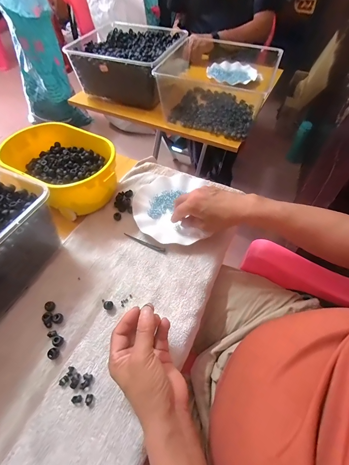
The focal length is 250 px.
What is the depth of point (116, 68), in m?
0.747
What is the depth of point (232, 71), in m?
0.901
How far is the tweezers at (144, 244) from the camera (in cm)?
47.7
